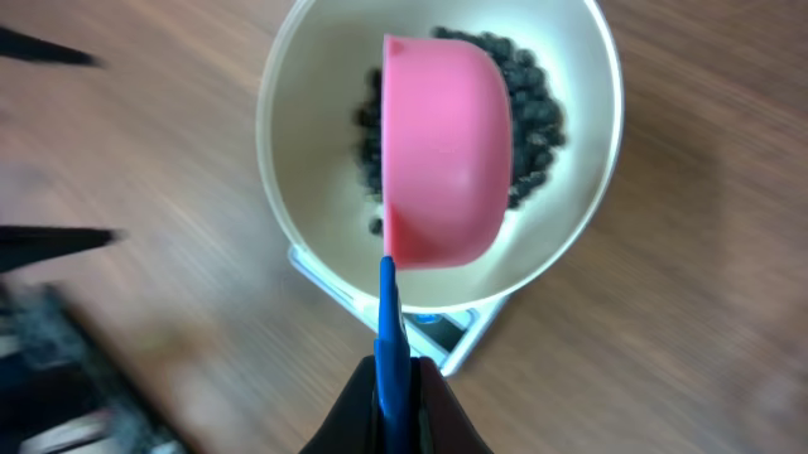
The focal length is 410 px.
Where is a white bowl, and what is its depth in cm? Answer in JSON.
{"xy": [326, 49], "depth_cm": 22.1}
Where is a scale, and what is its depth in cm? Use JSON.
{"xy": [445, 334], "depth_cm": 27.4}
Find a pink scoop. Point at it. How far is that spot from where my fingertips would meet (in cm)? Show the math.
Where the fingertips would meet: pixel (399, 376), depth ≈ 9.5 cm
Pink scoop: pixel (445, 90), depth ≈ 11.7 cm
Forward = object depth − fingertip depth = 11.7 − 9.5 = 2.2 cm
Right of the fingertips ≈ 1.3 cm
Down from the fingertips ≈ -7.4 cm
Total distance = √(forward² + right² + down²) = √(2.2² + 1.3² + (-7.4)²) = 7.8 cm
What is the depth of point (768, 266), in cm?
21.4
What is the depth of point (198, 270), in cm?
39.9
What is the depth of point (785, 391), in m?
0.216
